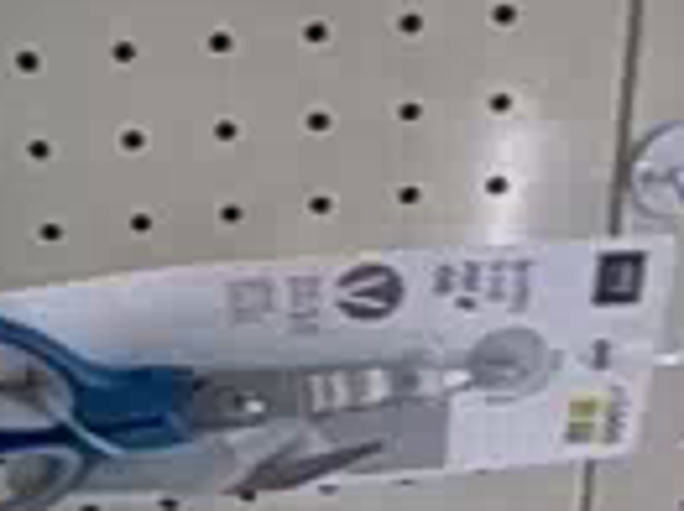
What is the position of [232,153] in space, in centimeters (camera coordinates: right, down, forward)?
(-3.5, -3.2, 35.6)

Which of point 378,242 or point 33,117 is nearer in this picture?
point 33,117

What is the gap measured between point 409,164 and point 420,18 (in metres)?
0.05

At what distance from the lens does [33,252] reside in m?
0.36

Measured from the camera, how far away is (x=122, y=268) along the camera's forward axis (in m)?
0.37

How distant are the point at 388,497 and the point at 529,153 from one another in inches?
5.69

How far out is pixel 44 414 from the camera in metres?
0.28

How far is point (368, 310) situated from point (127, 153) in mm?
103

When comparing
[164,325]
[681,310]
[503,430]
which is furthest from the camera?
[681,310]

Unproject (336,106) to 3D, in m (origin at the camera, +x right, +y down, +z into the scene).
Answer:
(-0.002, -0.047, 0.356)

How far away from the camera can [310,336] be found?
29.3cm

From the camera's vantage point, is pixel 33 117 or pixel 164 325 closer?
pixel 164 325

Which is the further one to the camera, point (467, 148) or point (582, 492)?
point (582, 492)

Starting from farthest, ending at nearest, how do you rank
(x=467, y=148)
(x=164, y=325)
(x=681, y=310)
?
(x=681, y=310), (x=467, y=148), (x=164, y=325)

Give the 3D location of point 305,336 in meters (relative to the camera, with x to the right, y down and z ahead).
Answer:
(-0.010, 0.020, 0.292)

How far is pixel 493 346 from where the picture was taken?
304mm

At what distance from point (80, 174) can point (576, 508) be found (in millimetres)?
236

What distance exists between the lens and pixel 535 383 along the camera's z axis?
1.026ft

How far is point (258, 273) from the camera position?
280mm

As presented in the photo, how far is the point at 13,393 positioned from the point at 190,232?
102 mm

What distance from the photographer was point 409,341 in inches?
11.75

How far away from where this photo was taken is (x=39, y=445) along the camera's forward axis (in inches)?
11.03

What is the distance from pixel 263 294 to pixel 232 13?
0.319 feet
